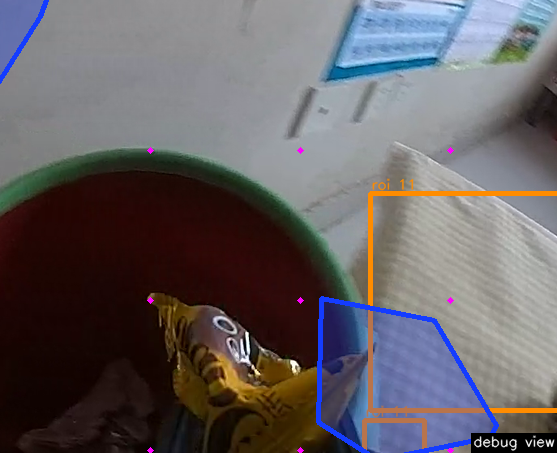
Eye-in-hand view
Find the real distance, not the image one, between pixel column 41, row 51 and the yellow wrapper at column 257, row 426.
0.345 meters
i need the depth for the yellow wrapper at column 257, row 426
0.105 meters
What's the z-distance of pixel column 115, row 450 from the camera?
0.355 meters
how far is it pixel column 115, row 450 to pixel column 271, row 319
0.173 meters
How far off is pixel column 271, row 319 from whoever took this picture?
0.328 meters
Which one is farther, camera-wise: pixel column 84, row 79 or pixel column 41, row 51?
pixel column 84, row 79
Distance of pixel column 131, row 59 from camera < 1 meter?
yes
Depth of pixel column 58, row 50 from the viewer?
0.351 meters
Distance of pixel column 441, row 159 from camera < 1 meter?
no
